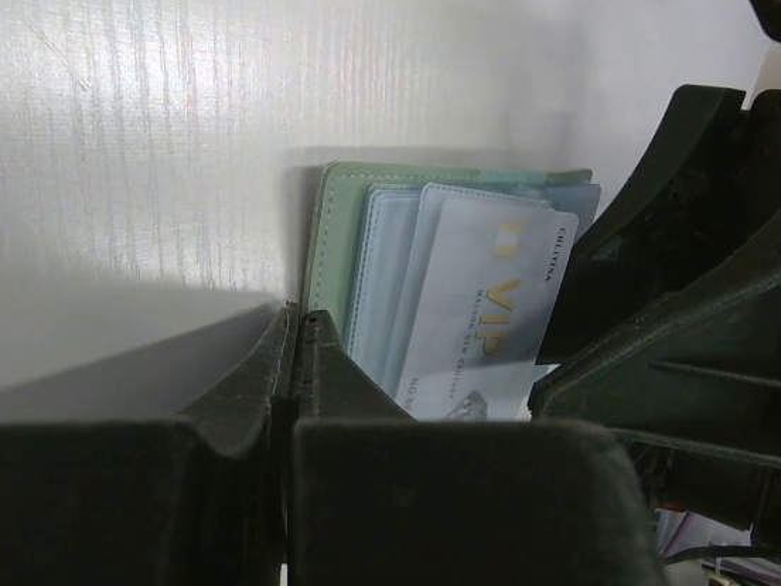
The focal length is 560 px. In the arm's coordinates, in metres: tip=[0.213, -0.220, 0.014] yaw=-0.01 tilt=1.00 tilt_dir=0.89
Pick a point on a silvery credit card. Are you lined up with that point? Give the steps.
Silvery credit card: at (500, 254)
Going straight down, the gripper lands at: (294, 318)
Gap right in the picture ≈ 0.054 m
Gap up in the picture ≈ 0.016 m
Picture right, in the arm's axes = (cos(yaw), sin(yaw)) = (cos(-0.01), sin(-0.01)) = (1.000, -0.010)
Picture up, in the arm's axes = (-sin(yaw), cos(yaw)) = (0.010, 1.000)
Move = gap right × picture right + gap up × picture up = 0.054 × (1.000, -0.010) + 0.016 × (0.010, 1.000) = (0.054, 0.015) m
New position = tip + move = (0.213, -0.220) + (0.054, 0.015) = (0.267, -0.205) m
Distance to move = √(0.054² + 0.015²) = 0.056 m
Lined up (within 0.02 m)? 0.056 ≥ 0.02, so no
